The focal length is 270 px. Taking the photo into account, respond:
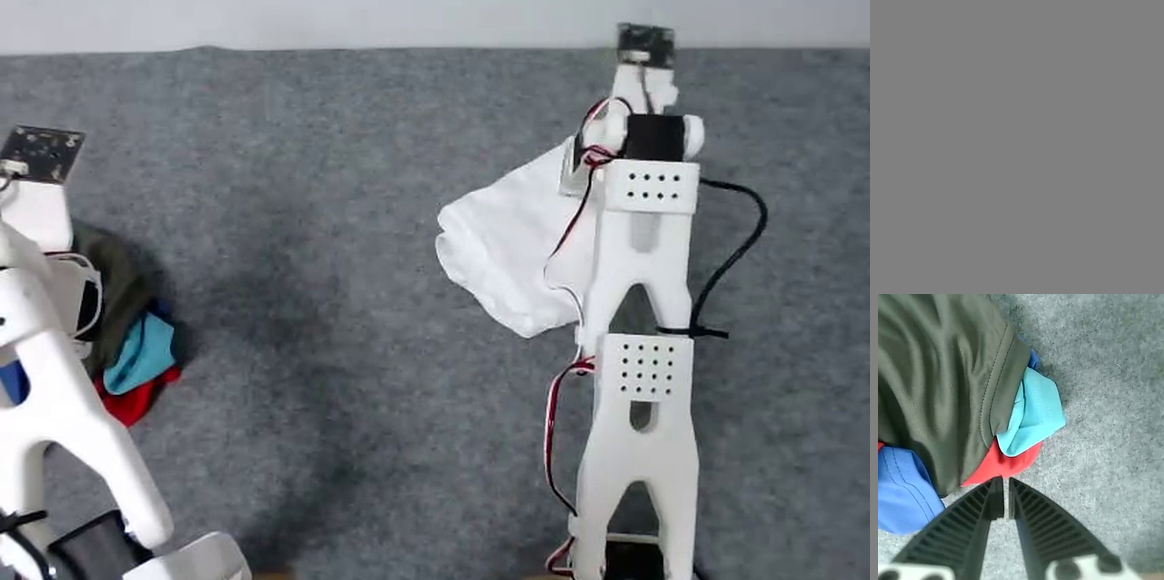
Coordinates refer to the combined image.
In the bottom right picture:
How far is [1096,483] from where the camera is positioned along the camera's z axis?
24.2cm

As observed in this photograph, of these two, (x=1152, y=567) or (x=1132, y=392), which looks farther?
(x=1152, y=567)

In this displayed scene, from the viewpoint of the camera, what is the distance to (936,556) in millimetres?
80

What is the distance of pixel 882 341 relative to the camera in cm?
14.8

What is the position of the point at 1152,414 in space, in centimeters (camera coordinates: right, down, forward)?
(11.0, -1.9, 22.5)

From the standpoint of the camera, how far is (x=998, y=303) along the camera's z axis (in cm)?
22.2

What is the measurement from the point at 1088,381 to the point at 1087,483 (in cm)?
9.0

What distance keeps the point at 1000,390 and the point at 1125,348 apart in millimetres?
110

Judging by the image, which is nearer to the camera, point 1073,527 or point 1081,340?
point 1073,527

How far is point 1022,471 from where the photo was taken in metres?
0.247

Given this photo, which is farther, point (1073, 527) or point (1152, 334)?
point (1152, 334)

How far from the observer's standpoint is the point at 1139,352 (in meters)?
0.217

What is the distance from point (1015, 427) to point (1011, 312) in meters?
0.096

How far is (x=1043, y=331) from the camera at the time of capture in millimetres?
221

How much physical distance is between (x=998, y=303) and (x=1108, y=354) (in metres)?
0.099

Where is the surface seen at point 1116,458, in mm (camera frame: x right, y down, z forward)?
(83, 18, 236)

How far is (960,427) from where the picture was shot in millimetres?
189
